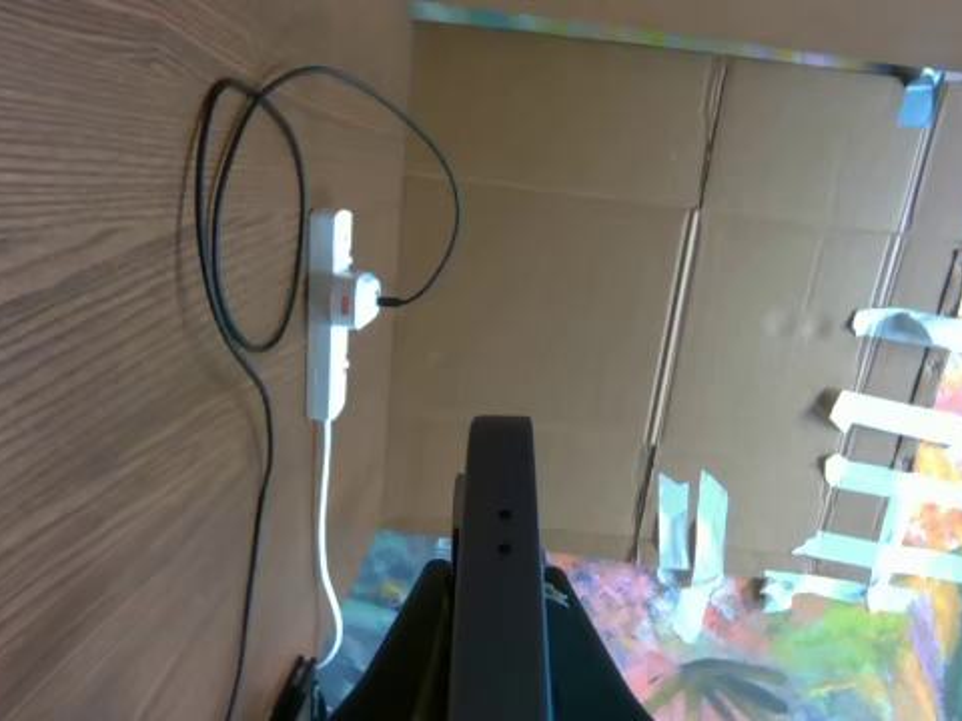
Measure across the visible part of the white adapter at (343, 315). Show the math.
Physical size: about 19.7 cm
Edges: (343, 211), (343, 405)
Apparent size = 405 - 211 = 194 px
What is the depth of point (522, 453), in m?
0.100
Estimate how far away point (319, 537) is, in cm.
72.7
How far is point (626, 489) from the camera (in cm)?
107.8
